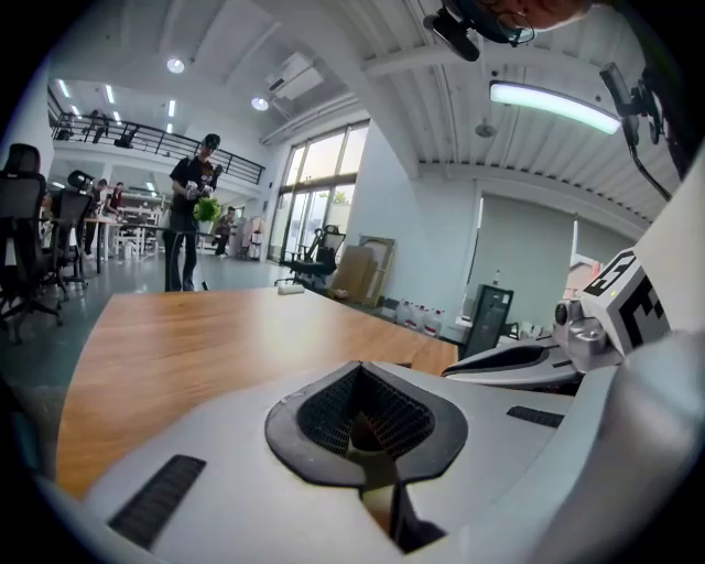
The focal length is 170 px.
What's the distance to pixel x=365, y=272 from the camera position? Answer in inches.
109.3

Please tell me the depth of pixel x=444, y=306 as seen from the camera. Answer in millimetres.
2341

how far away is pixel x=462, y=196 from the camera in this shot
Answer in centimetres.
218.0

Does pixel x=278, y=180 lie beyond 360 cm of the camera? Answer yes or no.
yes

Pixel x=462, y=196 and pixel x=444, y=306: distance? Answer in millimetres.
1745

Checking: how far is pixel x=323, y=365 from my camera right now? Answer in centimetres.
39.1

